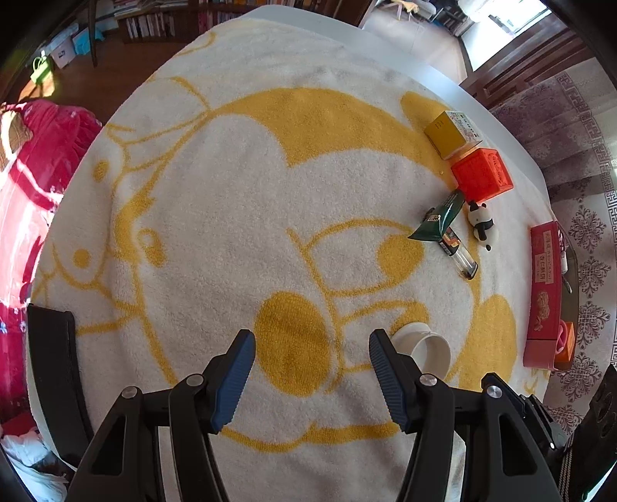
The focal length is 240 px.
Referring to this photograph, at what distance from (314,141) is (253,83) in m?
0.099

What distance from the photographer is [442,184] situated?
0.221 meters

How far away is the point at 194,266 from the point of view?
0.148 metres

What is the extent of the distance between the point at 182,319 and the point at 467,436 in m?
0.171

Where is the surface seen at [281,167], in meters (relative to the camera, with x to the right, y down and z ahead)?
(-0.025, -0.083, 0.175)

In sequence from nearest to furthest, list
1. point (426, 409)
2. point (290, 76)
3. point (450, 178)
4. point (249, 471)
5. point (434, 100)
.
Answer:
point (426, 409) < point (249, 471) < point (290, 76) < point (450, 178) < point (434, 100)

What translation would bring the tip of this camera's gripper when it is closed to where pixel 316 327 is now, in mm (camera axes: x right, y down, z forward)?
(3, 4, 33)

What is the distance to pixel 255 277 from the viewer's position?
158 millimetres

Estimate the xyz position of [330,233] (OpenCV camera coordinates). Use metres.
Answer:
(0.014, -0.029, 0.178)

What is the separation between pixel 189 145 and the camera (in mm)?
157

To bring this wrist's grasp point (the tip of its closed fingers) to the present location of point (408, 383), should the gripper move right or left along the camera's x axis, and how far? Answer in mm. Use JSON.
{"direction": "right", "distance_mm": 35}

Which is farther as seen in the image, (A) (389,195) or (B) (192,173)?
(A) (389,195)

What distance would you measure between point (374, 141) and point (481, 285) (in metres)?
0.195

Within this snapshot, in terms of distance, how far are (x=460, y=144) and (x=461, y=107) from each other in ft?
0.650

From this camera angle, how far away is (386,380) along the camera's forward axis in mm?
90

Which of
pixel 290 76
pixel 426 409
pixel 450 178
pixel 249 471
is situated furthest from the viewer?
pixel 450 178

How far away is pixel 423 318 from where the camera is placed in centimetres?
18.9

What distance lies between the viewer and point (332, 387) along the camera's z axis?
16.0 centimetres

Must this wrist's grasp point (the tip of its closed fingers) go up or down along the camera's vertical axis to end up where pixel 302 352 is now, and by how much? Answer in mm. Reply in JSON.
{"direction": "down", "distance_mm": 21}

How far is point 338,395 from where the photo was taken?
16.0 centimetres

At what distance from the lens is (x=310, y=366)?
0.158 m

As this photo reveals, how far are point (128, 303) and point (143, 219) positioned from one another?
2.47 inches

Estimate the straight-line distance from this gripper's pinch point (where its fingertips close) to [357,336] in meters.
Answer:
0.054

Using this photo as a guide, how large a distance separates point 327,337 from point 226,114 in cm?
20.7

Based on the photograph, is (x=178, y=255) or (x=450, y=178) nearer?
(x=178, y=255)

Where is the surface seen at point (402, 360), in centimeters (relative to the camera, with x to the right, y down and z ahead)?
(3.8, 3.8, 9.1)
